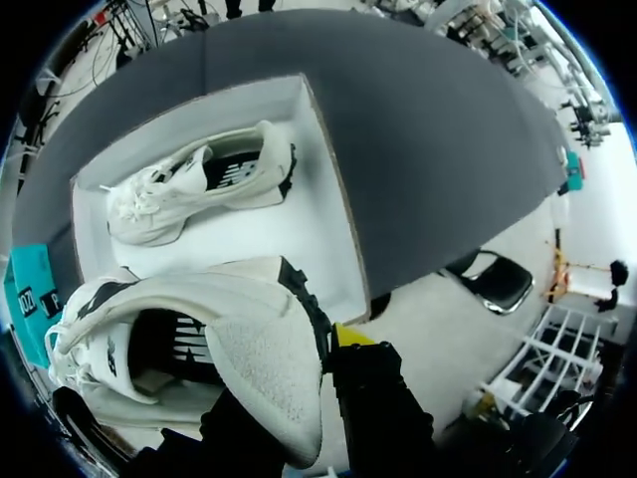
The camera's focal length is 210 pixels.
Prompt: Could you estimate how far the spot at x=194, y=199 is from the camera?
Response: Roughly 181 millimeters from the viewpoint.

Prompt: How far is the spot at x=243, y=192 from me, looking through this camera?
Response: Approximately 208 millimeters.

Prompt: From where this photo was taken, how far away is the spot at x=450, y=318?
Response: It's 1394 millimeters away.

